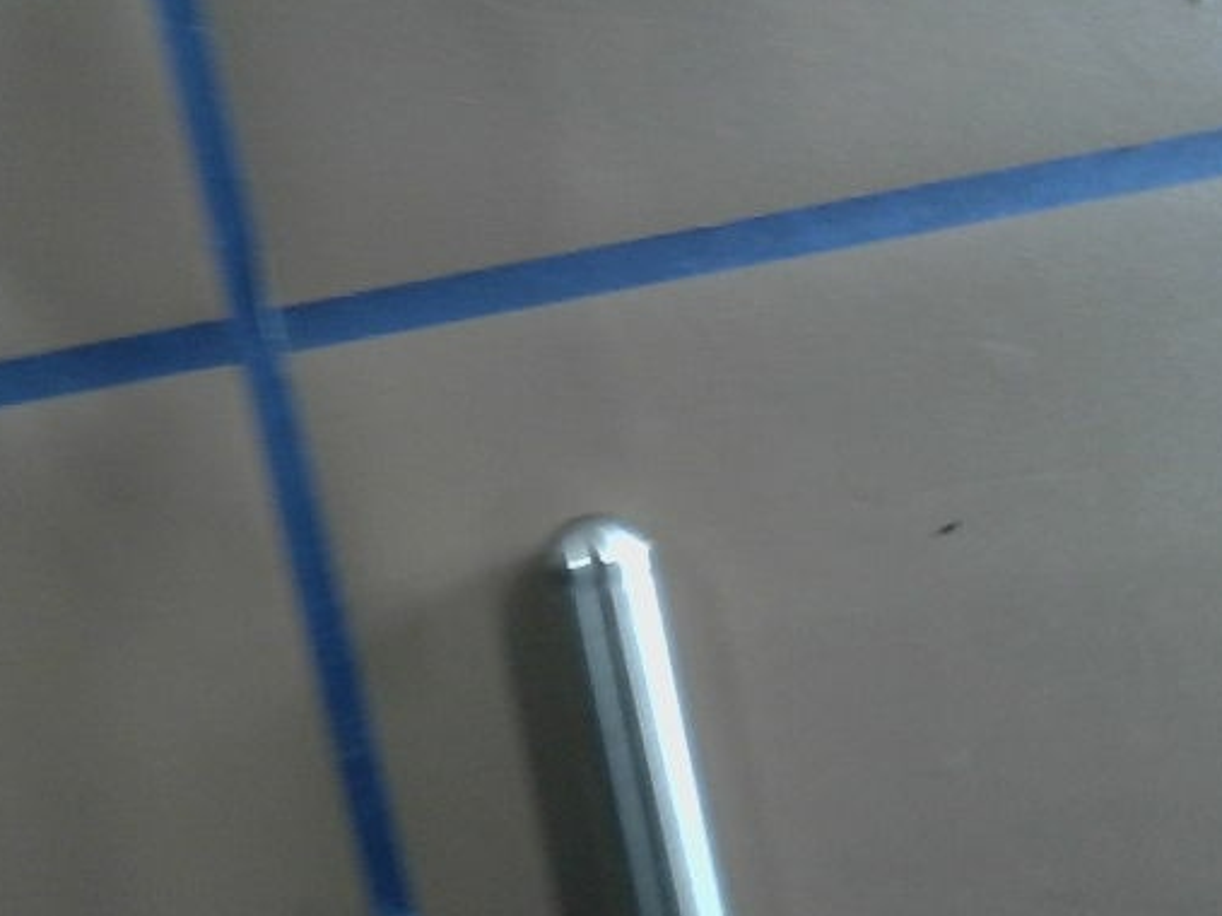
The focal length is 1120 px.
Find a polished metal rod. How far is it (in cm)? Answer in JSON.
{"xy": [601, 560], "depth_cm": 24.0}
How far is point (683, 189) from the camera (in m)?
0.234
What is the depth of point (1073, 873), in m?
0.243
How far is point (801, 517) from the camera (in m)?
0.238
